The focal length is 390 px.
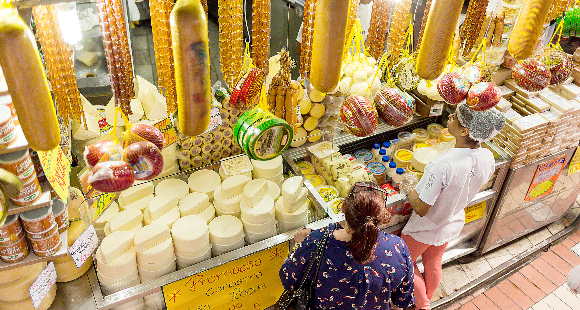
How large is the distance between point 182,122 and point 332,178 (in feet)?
5.27

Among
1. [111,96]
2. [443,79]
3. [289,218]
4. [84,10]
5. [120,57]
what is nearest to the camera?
[120,57]

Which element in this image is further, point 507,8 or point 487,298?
point 487,298

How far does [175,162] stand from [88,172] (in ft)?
3.90

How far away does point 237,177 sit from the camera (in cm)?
234

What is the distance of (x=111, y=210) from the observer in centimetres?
215

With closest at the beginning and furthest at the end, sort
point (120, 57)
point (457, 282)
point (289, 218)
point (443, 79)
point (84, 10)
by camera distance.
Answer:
1. point (120, 57)
2. point (443, 79)
3. point (289, 218)
4. point (457, 282)
5. point (84, 10)

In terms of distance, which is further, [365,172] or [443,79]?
[365,172]

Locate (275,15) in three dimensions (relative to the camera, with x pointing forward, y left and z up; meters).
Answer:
(4.50, 0.16, 1.60)

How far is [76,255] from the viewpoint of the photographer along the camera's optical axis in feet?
6.05

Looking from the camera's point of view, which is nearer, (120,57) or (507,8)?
(120,57)

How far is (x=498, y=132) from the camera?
242 cm

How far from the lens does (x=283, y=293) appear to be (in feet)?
6.54

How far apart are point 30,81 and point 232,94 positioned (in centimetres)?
75

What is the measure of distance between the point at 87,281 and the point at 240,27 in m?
1.55

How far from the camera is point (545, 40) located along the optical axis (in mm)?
3098

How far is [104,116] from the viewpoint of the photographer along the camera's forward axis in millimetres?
2221

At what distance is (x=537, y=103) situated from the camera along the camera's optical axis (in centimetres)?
301

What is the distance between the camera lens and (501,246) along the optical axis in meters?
3.69

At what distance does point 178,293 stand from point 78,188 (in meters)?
0.80

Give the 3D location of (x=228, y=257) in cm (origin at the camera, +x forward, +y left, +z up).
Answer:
(217, 34, -57)

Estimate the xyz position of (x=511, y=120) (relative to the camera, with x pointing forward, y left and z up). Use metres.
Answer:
(2.91, -1.64, 0.26)

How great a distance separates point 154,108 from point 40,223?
0.86 m
